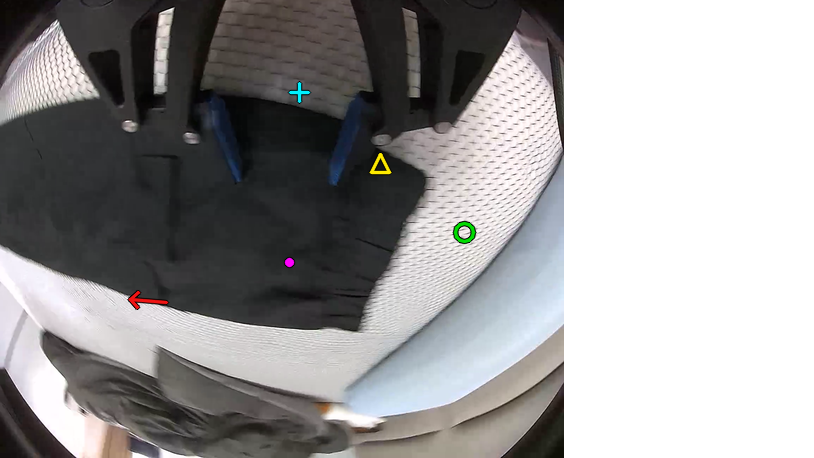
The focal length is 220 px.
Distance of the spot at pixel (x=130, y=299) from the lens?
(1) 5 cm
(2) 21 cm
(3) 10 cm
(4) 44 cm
(2)
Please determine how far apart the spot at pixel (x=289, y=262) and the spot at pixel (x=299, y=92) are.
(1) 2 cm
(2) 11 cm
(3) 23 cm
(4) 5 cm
(2)
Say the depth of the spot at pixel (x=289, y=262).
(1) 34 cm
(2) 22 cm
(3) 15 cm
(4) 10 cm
(3)
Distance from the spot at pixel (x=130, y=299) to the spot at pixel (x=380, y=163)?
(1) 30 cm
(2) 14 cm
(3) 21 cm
(1)
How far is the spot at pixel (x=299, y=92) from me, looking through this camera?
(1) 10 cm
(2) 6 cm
(1)
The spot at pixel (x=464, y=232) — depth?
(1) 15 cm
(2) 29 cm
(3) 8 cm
(1)
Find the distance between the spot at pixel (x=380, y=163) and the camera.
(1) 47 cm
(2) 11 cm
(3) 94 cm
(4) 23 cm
(2)
